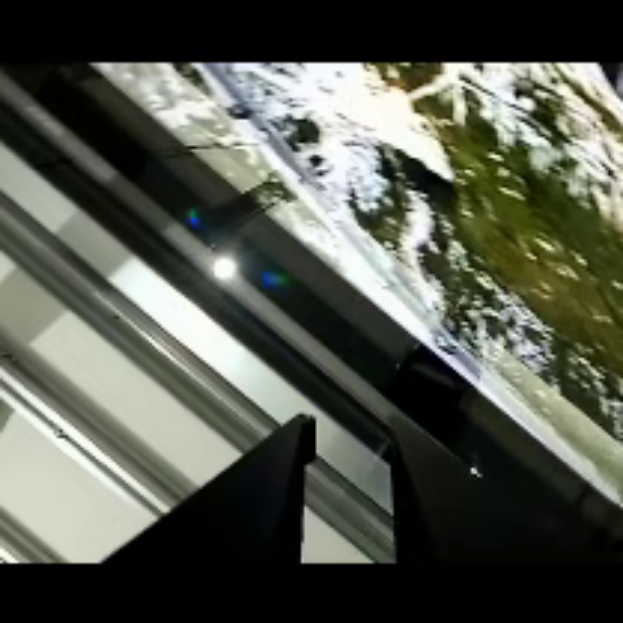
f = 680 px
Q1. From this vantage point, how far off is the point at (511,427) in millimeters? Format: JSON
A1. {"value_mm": 402}

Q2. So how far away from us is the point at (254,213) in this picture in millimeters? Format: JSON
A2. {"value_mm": 381}

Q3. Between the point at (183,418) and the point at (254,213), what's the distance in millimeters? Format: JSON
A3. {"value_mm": 133}

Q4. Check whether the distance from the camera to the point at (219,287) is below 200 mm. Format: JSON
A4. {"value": false}

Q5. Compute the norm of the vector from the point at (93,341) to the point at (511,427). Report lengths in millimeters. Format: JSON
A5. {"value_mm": 252}

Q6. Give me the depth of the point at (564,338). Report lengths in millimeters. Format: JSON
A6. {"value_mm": 377}

